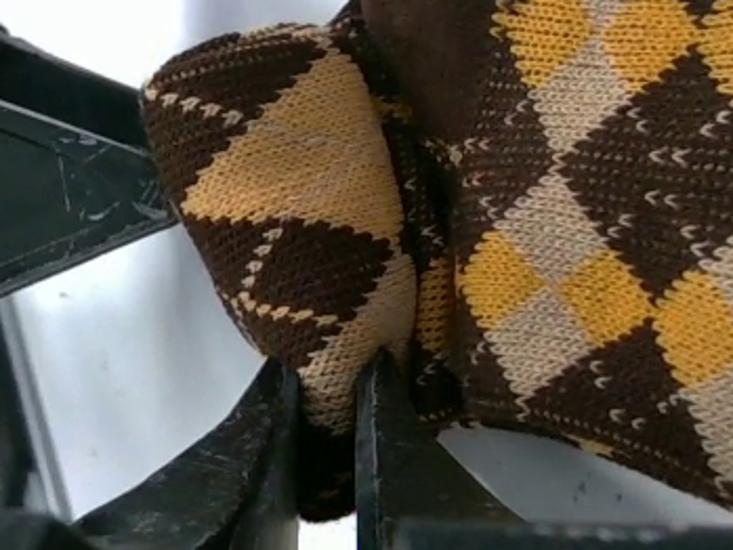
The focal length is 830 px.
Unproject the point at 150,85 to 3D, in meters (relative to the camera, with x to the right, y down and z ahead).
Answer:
(-0.034, -0.030, 0.128)

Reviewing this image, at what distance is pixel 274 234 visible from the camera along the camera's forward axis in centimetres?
12.2

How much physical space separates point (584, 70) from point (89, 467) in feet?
0.949

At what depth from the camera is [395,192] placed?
13.0cm

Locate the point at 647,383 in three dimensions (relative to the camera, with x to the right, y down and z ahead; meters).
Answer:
(0.034, 0.013, 0.100)

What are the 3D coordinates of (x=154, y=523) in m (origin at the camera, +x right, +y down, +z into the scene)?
(-0.019, 0.022, 0.072)

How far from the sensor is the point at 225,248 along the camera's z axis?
12.5cm

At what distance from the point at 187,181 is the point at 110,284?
0.199 meters

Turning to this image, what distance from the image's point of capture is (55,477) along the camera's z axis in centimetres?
38.1

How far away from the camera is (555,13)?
0.114 metres

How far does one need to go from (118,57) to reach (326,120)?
203 mm

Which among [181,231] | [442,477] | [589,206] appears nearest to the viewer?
[442,477]

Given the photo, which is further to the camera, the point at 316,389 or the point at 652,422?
the point at 316,389

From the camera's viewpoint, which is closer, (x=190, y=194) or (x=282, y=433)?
(x=282, y=433)

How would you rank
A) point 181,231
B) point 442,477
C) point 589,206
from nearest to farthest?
point 442,477, point 589,206, point 181,231

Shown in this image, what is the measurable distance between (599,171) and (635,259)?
0.013 meters

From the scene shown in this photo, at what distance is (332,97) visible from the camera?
4.93 inches

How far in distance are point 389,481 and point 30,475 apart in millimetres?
374

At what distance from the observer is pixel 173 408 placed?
10.30 inches

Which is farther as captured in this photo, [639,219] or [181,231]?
[181,231]

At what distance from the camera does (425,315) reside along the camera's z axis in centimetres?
13.2

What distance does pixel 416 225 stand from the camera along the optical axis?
13.1 cm
